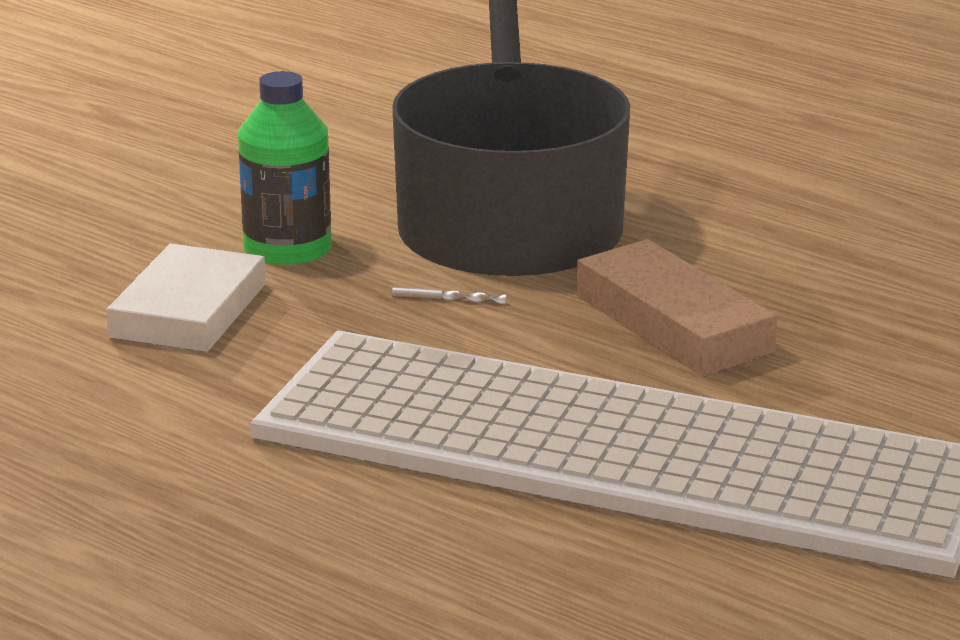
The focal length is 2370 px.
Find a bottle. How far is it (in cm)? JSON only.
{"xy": [284, 175], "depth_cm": 164.4}
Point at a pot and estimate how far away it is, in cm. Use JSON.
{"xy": [510, 189], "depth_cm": 162.7}
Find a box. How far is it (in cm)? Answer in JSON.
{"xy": [677, 307], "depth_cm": 155.4}
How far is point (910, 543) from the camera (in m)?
1.328
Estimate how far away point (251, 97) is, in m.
1.954
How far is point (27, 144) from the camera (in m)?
1.867
